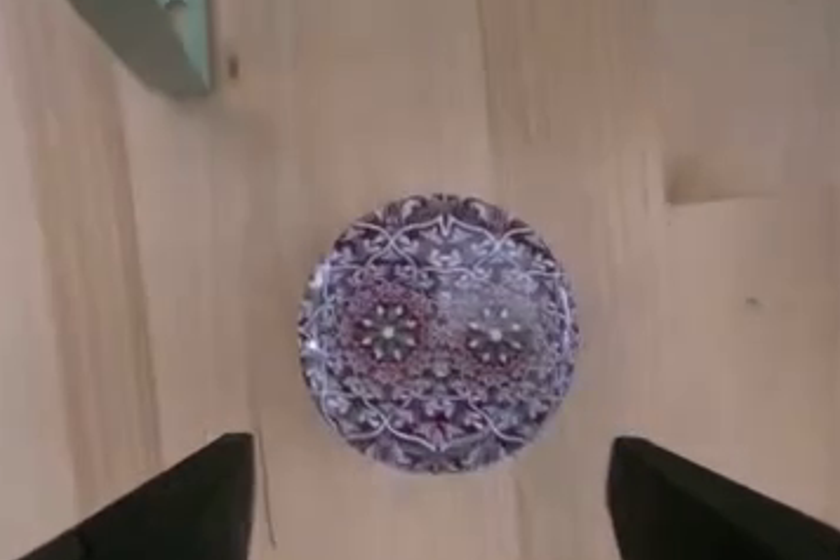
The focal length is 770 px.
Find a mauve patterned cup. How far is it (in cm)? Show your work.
Location: (441, 330)
Edges: (297, 332), (577, 332)
Apparent size = 577 - 297 = 280 px
Actual size ≈ 6.0 cm
Depth = focal length * actual size / apparent size = 770 * 6.0 / 280 = 16.5 cm
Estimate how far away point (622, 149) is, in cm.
20.0
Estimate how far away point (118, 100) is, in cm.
19.3
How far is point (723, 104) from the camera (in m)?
0.201
